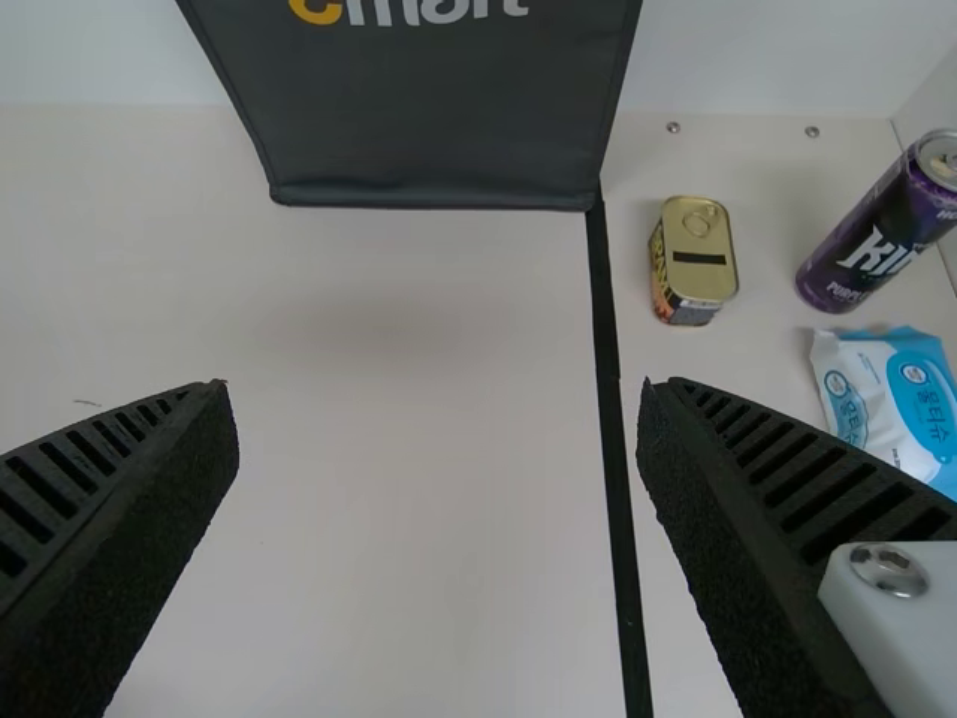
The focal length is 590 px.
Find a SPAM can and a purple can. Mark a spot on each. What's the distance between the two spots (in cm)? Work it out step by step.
SPAM can: pixel (693, 258), depth ~ 46.6 cm
Purple can: pixel (884, 226), depth ~ 40.7 cm
Difference across the image ~ 11.5 cm
Depth difference = 46.6 - 40.7 = 5.9 cm
Distance = sqrt(difference across the image**2 + depth difference**2) = sqrt(11.5**2 + 5.9**2) = 12.9 cm
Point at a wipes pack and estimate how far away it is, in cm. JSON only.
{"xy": [896, 403], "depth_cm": 40.9}
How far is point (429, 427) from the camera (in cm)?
45.1
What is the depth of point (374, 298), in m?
0.497
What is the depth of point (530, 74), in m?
0.411
